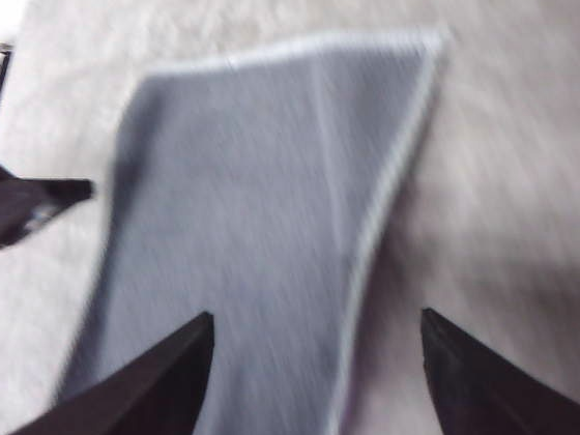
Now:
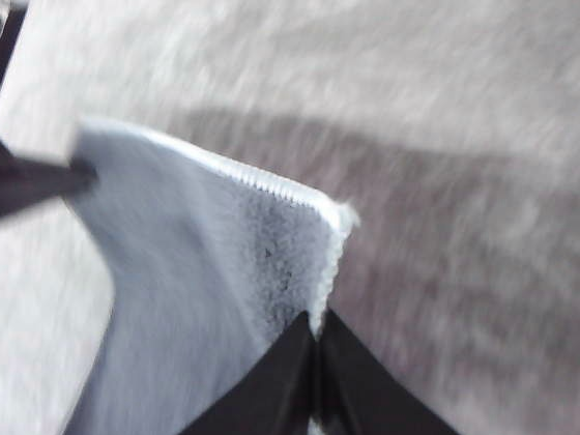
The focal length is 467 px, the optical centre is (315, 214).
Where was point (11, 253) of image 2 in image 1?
[13, 257]
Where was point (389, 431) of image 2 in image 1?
on the gripper
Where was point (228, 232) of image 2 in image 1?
moved
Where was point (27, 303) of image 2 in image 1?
[30, 298]
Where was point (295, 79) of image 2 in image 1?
[256, 10]
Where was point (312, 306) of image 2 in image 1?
moved
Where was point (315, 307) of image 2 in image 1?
moved
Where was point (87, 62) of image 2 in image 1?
[72, 63]
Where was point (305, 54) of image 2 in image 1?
out of view
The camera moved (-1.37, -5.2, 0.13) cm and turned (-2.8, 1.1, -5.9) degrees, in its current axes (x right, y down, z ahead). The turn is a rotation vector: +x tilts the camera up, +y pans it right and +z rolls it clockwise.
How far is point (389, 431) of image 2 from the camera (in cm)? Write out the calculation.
Same point in image 1: it moves with the camera, so can't triangulate
Depth by eye ≈ 7.1 cm
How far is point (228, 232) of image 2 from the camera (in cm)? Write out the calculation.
Same point in image 1: it moved, so can't triangulate
Depth by eye ≈ 20.4 cm
